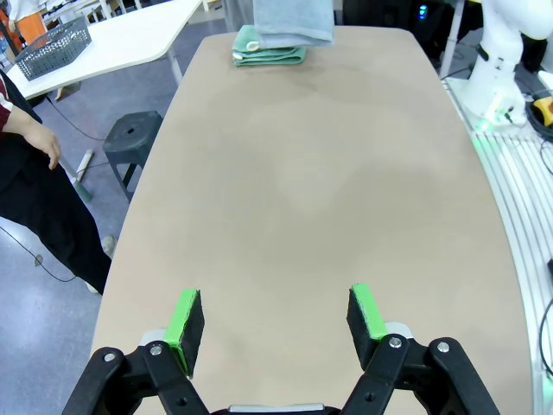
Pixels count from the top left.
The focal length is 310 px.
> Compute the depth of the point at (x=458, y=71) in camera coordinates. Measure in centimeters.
Approximately 205 centimeters
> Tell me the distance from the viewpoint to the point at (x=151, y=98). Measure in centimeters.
Approximately 219 centimeters
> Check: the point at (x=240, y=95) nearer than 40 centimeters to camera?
No
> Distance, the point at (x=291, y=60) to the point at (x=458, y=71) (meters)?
Approximately 2.16 meters
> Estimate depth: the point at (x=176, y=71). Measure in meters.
Approximately 1.15 meters
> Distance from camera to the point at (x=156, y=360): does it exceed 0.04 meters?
Yes
